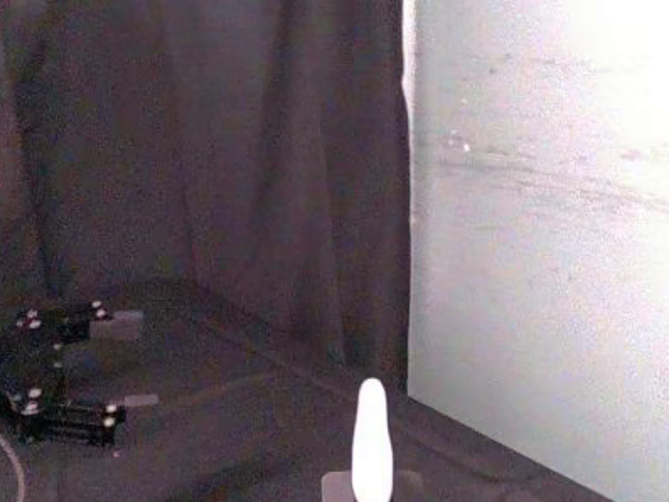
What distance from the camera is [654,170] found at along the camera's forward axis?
0.69 meters

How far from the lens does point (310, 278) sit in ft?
3.17

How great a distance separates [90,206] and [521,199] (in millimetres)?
541

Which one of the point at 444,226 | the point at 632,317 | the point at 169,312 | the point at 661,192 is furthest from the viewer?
the point at 444,226

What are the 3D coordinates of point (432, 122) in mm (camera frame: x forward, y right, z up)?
(904, 133, 176)

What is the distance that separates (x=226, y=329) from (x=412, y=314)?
343 mm

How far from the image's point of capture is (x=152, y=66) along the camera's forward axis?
816 millimetres

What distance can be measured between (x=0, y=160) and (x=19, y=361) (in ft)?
1.51

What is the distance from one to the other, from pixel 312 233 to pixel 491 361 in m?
0.30

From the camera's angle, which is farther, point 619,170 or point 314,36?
point 314,36

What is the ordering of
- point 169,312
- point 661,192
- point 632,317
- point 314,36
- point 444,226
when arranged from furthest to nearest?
point 444,226
point 314,36
point 169,312
point 632,317
point 661,192

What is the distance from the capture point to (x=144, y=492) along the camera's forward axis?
462 millimetres

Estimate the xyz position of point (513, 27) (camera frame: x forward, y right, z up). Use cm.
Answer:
(78.1, 21.1, 26.4)

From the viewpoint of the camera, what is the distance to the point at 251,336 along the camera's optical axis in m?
0.73

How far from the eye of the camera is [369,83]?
34.93 inches

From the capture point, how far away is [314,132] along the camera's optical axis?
2.957 ft

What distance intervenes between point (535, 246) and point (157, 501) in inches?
21.38

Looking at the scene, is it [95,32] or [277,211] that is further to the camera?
[277,211]

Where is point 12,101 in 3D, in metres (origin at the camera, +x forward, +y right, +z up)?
(0.753, -0.370, 0.172)

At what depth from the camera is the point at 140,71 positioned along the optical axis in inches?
31.98

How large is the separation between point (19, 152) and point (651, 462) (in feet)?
2.66

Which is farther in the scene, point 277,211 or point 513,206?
point 277,211

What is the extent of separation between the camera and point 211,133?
871 millimetres
